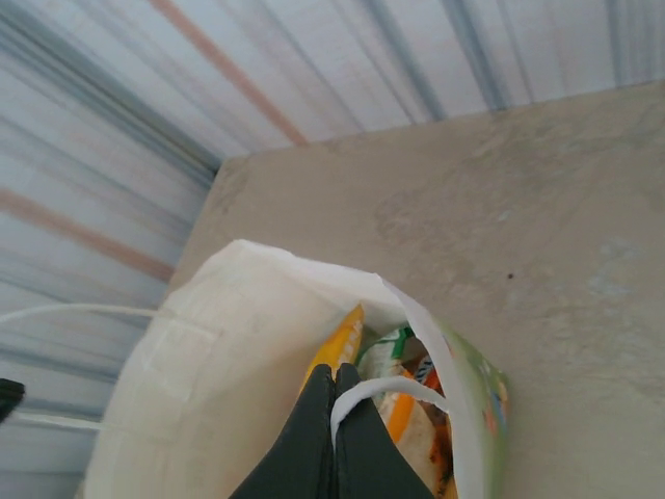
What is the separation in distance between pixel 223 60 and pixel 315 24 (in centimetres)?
17.9

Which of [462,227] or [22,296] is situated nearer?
[462,227]

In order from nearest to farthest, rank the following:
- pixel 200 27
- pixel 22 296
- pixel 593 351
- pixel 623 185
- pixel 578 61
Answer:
pixel 593 351 → pixel 623 185 → pixel 578 61 → pixel 200 27 → pixel 22 296

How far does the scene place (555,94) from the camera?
18.79 inches

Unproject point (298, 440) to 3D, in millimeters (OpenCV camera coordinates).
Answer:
(-5, 30, 63)

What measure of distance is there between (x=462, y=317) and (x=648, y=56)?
0.32 meters

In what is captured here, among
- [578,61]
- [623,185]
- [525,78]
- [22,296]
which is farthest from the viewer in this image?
[22,296]

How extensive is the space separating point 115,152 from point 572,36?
0.77m

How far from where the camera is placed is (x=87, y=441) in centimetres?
77.4

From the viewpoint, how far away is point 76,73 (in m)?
0.72

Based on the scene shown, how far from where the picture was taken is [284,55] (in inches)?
21.99

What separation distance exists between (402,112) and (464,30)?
0.527 feet

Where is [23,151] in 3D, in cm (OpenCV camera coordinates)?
(-51.6, -16.1, 68.2)

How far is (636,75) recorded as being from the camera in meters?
0.42

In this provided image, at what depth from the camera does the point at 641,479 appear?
0.987 ft

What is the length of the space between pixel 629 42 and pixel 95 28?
0.71 m

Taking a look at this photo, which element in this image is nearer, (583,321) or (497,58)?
(583,321)

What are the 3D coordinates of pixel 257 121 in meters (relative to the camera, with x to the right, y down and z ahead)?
(-0.130, -0.224, 0.728)

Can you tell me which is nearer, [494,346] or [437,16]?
[494,346]

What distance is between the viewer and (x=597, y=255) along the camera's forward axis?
383 mm

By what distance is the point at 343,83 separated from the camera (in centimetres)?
57.4

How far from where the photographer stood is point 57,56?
69.5 cm

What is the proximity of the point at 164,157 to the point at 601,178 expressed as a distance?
78.6 cm
